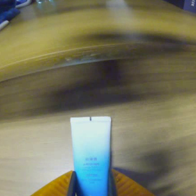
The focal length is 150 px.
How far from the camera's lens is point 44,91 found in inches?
8.59

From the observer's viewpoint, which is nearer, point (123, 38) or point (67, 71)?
point (123, 38)

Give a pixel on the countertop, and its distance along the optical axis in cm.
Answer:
(72, 41), 10.2 cm

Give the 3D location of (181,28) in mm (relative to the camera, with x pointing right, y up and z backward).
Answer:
(87, 88, -119)

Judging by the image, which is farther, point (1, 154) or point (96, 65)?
point (96, 65)

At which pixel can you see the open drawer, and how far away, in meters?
(9, 147), 0.165 meters

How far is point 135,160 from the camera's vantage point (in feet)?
0.516

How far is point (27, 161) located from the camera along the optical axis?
0.157m

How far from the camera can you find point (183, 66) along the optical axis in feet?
0.800

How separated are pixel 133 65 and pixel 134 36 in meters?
0.144

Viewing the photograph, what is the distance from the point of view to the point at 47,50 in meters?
0.097

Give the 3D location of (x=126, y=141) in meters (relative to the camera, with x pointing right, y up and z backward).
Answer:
(0.036, -0.062, -0.172)

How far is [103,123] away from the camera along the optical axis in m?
0.141

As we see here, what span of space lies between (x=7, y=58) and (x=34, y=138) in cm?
12.7

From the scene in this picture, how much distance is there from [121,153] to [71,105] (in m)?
0.099

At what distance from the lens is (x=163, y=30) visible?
112 millimetres

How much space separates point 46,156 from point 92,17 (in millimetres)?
193

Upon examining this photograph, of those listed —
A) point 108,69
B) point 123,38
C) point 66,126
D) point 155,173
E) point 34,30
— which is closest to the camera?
point 123,38

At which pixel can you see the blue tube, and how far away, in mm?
(90,161), 126 mm

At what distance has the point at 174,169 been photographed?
0.147m
